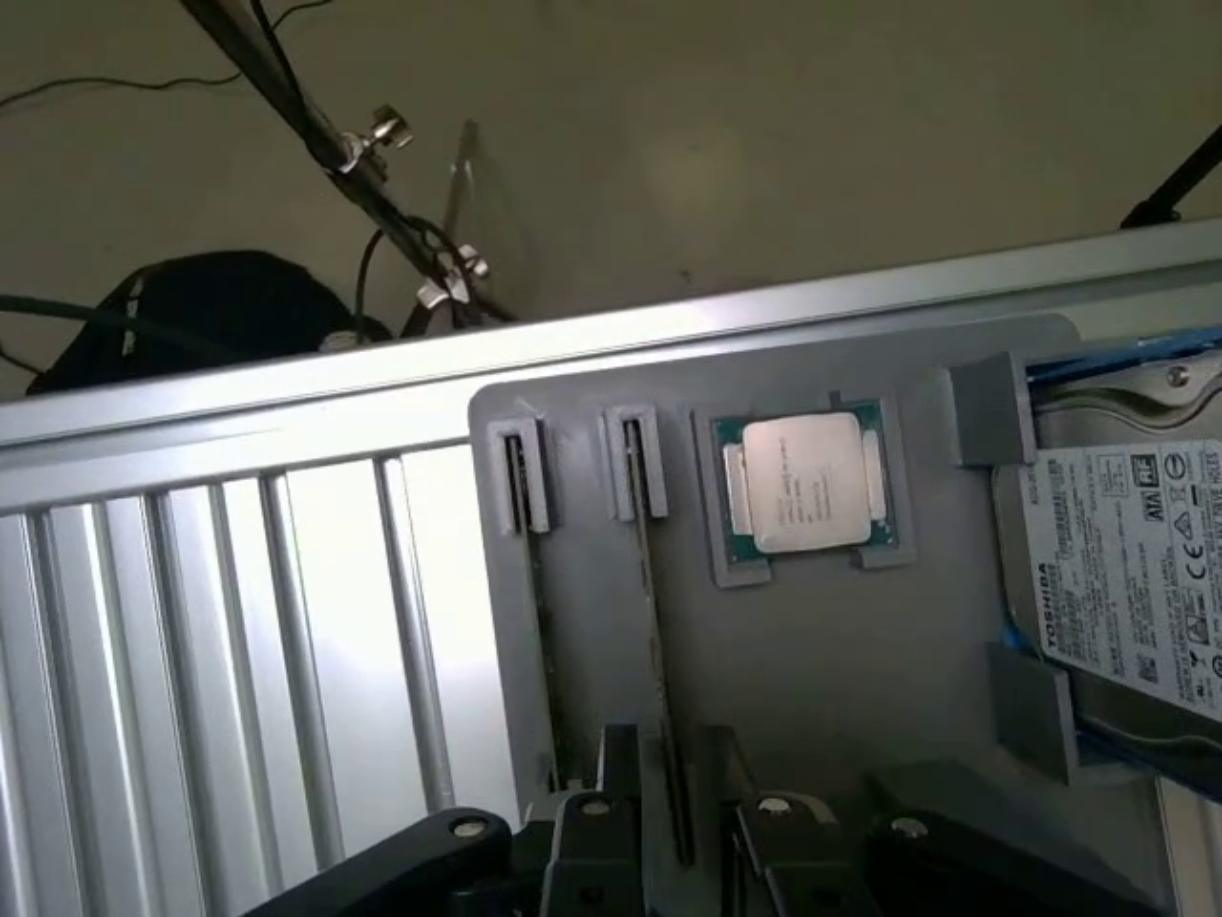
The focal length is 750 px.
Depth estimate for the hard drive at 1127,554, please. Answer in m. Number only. 0.18
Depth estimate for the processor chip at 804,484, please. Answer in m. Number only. 0.24
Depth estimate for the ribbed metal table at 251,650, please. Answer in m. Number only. 0.25
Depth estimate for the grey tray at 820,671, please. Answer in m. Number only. 0.25
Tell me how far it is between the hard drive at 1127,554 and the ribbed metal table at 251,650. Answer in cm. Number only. 26
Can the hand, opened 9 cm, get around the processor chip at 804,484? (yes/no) yes
